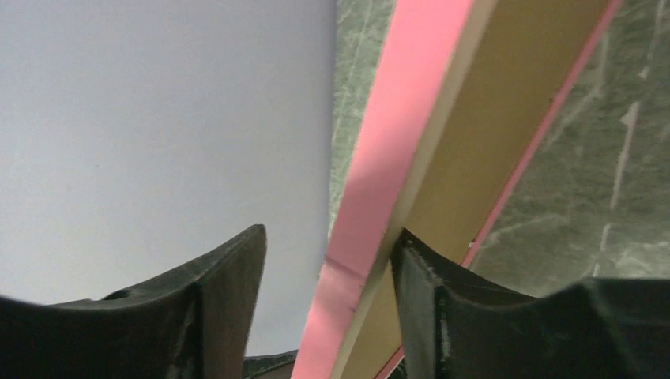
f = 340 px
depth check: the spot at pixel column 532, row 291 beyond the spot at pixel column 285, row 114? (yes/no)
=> No
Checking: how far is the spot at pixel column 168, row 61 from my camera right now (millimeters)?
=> Roughly 547 mm
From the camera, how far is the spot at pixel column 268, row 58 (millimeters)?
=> Roughly 634 mm
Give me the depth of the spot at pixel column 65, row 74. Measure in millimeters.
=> Roughly 480 mm
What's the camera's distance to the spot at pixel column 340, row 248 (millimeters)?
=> Roughly 130 mm
